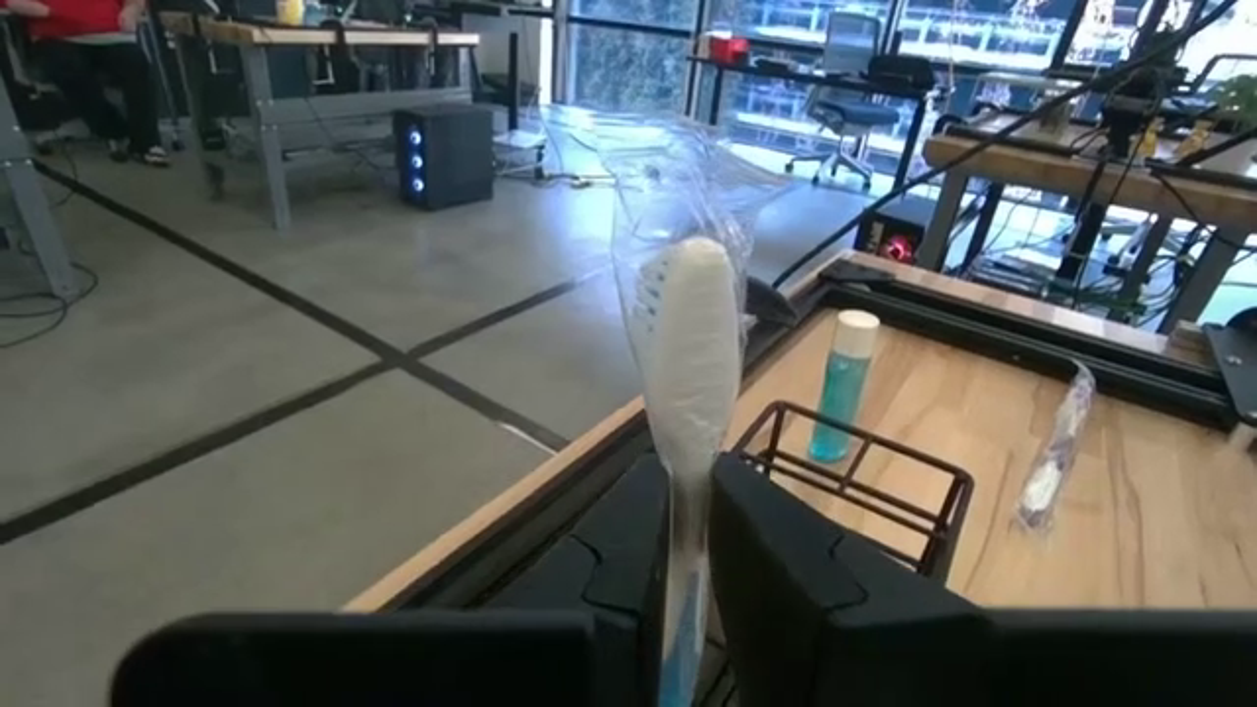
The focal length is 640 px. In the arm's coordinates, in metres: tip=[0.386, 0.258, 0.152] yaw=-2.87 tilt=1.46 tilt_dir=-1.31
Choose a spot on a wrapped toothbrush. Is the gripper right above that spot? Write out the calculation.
Wrapped toothbrush: pixel (686, 374)
Where the gripper would land: (691, 470)
Error right in the image ≈ -0.005 m
Error up in the image ≈ -0.009 m, after correcting for the viewing angle (in raw pixels, the point is above the landing spot)
Image right, in the arm's axes = (cos(yaw), sin(yaw)) = (cos(-2.87), sin(-2.87)) = (-0.963, -0.268)
Image up, in the arm's axes = (-sin(yaw), cos(yaw)) = (0.268, -0.963)
Move = error right × image right + error up × image up = -0.005 × (-0.963, -0.268) + (-0.009) × (0.268, -0.963) = (0.002, 0.010) m
Goal = tip + move = (0.386, 0.258) + (0.002, 0.010) = (0.388, 0.268) m
Length of the move = √(0.002² + 0.010²) = 0.010 m
Lined up (within 0.02 m)? 0.010 < 0.02, so yes
